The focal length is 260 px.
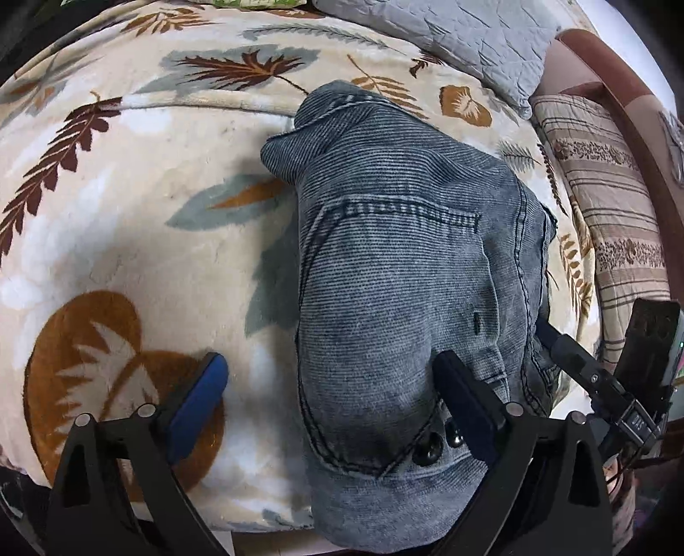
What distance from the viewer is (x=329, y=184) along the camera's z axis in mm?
91

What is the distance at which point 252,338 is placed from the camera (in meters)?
0.114

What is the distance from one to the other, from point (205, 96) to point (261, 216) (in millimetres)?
109

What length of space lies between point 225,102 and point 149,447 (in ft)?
0.647

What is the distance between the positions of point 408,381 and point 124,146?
202 millimetres

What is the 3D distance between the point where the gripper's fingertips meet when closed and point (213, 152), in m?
0.131

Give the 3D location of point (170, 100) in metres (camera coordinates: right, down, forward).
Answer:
(-0.116, -0.130, 0.132)

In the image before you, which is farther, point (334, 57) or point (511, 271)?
point (334, 57)

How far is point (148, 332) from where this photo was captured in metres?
0.096

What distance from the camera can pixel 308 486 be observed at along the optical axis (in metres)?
0.102

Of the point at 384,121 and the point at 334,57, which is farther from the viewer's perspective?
the point at 334,57

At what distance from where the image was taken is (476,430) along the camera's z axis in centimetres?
6.4

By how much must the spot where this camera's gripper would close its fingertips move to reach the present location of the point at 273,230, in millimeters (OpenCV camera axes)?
(-29, -60, 2)

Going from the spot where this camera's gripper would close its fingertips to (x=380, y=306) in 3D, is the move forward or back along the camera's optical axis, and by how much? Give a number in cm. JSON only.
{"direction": "back", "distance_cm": 4.5}

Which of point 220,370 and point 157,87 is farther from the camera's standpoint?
point 157,87

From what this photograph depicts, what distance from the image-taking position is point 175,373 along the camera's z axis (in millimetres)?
96

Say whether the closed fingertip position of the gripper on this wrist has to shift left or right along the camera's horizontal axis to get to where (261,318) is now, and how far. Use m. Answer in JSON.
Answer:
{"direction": "left", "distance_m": 0.031}

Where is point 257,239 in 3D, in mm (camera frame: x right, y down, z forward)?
(-36, -20, 128)

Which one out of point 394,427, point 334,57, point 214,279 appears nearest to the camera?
point 394,427

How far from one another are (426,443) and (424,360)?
0.110 ft

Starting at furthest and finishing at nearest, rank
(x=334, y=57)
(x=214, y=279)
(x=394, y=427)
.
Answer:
1. (x=334, y=57)
2. (x=214, y=279)
3. (x=394, y=427)

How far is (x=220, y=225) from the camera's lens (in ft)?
0.405

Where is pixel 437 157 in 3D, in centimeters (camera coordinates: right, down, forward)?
(4.6, -5.2, 9.7)

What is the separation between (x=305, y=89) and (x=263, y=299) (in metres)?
0.182

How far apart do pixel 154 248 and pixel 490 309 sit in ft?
0.535

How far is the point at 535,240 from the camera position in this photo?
13.9cm

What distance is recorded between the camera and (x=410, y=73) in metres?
0.266
